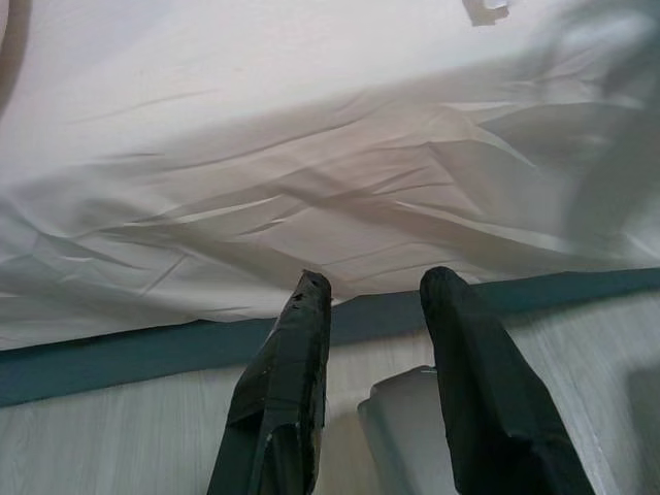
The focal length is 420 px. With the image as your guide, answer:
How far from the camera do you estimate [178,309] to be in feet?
1.250

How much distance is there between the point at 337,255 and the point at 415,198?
80mm

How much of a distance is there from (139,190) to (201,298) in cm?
12.9

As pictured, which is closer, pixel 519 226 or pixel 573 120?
pixel 573 120

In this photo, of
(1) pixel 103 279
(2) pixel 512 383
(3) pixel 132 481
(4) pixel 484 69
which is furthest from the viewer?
(3) pixel 132 481

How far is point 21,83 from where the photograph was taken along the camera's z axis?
0.273 metres

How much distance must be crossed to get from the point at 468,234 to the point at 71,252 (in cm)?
30.7

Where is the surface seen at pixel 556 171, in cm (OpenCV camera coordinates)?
(16.2, -5.3, 30.2)

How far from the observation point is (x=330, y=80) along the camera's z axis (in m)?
0.245

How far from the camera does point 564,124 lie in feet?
0.883

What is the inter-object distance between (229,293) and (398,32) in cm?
24.9

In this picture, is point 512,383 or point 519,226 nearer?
point 512,383

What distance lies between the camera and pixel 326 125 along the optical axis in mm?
256

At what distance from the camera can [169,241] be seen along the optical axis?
12.29 inches

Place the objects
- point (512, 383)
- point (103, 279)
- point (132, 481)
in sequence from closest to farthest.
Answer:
point (512, 383), point (103, 279), point (132, 481)

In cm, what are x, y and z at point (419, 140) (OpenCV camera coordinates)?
(5.5, -6.7, 26.9)

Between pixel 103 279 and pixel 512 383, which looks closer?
pixel 512 383

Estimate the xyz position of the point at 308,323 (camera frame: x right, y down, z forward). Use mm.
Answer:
(-4, 15, 79)

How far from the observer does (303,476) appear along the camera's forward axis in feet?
0.217

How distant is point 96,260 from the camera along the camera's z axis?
0.320 m

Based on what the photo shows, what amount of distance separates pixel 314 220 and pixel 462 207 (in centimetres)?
11.2

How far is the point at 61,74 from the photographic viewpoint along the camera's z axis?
273mm

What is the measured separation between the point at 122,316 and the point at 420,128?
0.324 m
